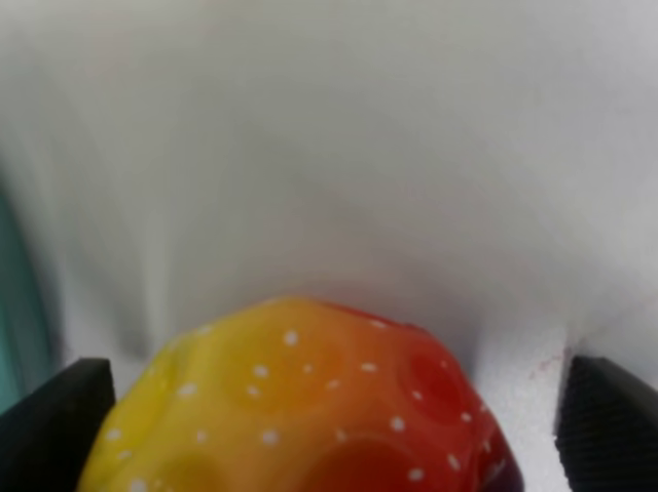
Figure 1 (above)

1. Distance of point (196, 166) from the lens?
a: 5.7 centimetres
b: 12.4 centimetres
b: 12.4 centimetres
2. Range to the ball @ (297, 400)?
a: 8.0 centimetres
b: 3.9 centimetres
a: 8.0 centimetres
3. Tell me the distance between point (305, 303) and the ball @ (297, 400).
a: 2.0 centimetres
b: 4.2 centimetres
a: 2.0 centimetres
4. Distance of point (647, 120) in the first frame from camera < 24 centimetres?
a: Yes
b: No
a: Yes
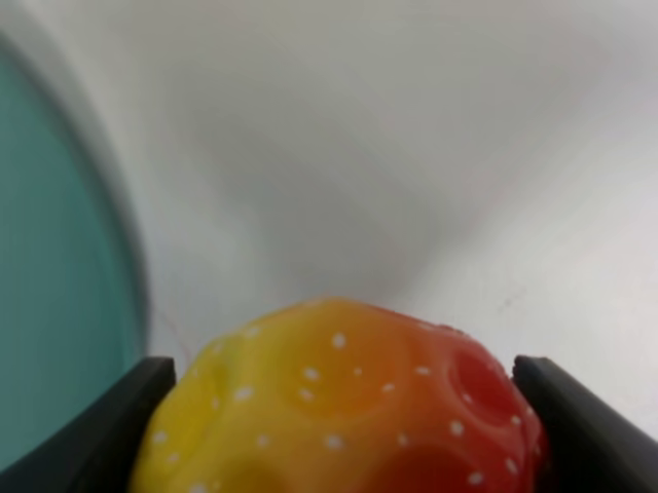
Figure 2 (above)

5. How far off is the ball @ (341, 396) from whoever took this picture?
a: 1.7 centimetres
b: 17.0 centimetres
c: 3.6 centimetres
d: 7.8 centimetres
d: 7.8 centimetres
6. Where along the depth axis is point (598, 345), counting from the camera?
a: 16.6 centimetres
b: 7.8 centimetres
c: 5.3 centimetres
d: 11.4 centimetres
a: 16.6 centimetres
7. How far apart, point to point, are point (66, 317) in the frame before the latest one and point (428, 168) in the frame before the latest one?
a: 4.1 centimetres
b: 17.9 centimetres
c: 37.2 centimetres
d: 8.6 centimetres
d: 8.6 centimetres
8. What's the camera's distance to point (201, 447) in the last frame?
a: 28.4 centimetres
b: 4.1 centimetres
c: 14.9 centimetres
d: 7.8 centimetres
d: 7.8 centimetres
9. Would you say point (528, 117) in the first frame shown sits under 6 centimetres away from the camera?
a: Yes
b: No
b: No
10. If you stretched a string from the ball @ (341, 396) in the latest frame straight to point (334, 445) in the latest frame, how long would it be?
0.7 centimetres.
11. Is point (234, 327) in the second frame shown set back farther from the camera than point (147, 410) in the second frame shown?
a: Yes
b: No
a: Yes
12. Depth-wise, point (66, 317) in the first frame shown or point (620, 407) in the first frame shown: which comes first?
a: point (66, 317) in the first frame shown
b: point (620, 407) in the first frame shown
b: point (620, 407) in the first frame shown
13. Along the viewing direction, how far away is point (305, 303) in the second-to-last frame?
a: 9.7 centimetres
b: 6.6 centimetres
a: 9.7 centimetres
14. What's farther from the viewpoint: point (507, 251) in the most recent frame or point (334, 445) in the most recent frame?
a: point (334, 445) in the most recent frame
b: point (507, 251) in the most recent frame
b: point (507, 251) in the most recent frame
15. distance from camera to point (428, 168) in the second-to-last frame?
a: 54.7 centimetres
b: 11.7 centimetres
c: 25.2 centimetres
b: 11.7 centimetres
